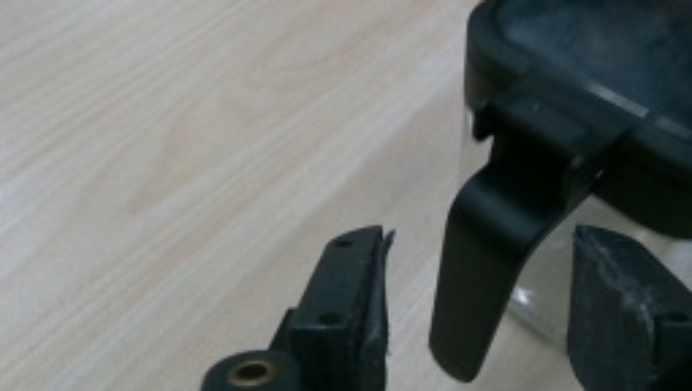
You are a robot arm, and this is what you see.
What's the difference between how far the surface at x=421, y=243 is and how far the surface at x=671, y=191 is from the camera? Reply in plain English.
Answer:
The distance from the camera to the surface at x=421, y=243 minus the distance to the surface at x=671, y=191 comes out to 90 millimeters.
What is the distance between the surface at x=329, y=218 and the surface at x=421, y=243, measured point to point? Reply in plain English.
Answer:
Measured in 3D, the distance from the surface at x=329, y=218 to the surface at x=421, y=243 is 34 millimeters.
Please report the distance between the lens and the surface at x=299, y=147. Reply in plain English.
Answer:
The depth of the surface at x=299, y=147 is 233 millimeters.
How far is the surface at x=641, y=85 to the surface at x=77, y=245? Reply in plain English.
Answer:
The distance separating the surface at x=641, y=85 and the surface at x=77, y=245 is roughly 181 millimeters.
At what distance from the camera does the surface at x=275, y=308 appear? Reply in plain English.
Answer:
From the lens, the surface at x=275, y=308 is about 187 millimeters away.
